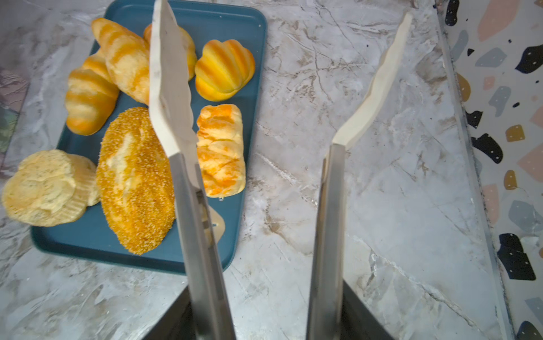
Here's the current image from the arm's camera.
From the lens, the spot at (x=294, y=17) is about 32.2cm away.
The camera sees the spot at (x=194, y=272) at a depth of 6.3cm.
Measured in 3D, the distance from the spot at (x=394, y=181) to the spot at (x=194, y=272) is 28.3cm.
The camera is separated from the spot at (x=104, y=222) by 25.2cm.
Between the spot at (x=359, y=179) and the spot at (x=294, y=17), the distance is 27.2cm.
Of the spot at (x=394, y=181) and the spot at (x=140, y=16), the camera is closer to the spot at (x=394, y=181).
The direct distance between the spot at (x=140, y=16) and the spot at (x=104, y=222) works out to 31.4cm.
